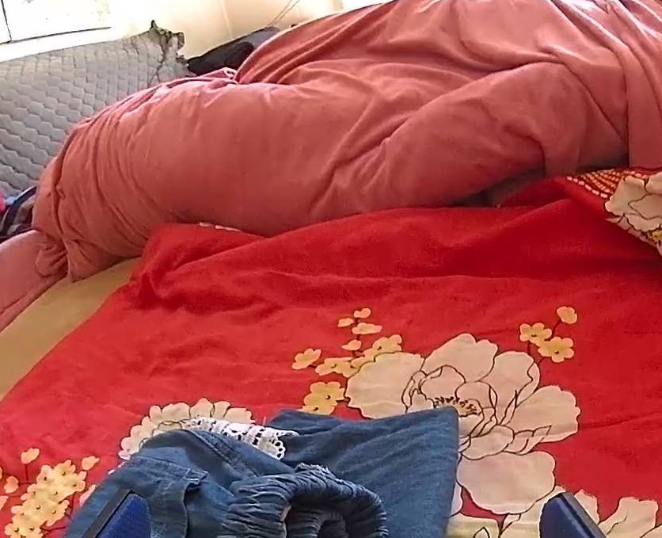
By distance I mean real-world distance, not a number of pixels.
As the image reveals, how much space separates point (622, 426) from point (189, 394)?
1.049 ft

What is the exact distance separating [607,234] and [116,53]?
5.990 ft

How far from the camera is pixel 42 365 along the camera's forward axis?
0.457 m

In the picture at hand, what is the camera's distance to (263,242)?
519mm

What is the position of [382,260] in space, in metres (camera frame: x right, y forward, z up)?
(0.049, 0.467, 0.009)

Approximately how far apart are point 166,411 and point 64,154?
58.5 centimetres

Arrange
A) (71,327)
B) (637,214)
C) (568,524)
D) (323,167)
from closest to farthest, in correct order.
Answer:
(568,524) → (637,214) → (323,167) → (71,327)

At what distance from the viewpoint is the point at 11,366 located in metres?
0.560

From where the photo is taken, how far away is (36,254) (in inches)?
33.30

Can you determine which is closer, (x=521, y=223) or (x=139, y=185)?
(x=521, y=223)

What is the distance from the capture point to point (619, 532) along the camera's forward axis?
0.572ft

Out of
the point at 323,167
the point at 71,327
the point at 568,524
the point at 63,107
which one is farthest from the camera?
the point at 63,107

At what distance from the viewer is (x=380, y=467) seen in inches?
9.13

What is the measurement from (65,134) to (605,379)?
4.931 ft

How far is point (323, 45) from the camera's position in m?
0.647

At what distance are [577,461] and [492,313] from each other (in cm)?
16.1

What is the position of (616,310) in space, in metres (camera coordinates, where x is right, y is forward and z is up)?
(0.220, 0.330, -0.023)

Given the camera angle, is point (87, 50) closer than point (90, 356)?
No

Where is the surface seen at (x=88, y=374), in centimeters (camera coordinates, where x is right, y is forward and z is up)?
(-24.3, 43.4, -9.5)

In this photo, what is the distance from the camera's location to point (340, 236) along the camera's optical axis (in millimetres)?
492

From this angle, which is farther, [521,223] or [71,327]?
[71,327]

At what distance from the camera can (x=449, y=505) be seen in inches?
7.91

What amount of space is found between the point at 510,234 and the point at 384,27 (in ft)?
1.240
